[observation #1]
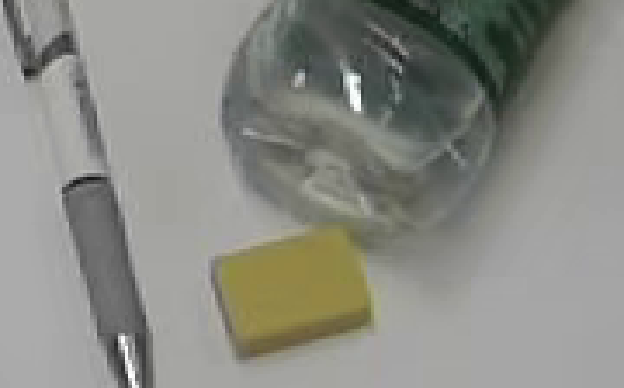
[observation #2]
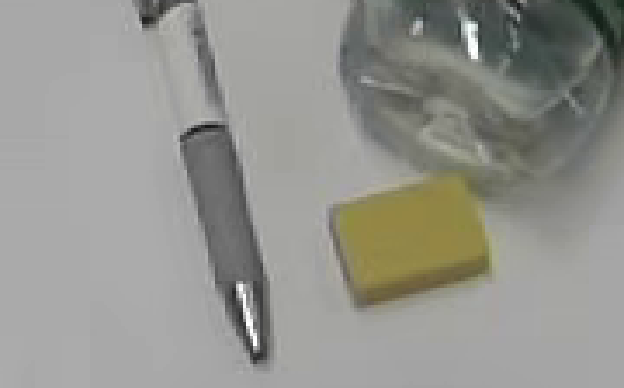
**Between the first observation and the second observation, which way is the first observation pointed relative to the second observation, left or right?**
right

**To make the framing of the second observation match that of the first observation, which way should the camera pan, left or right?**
right

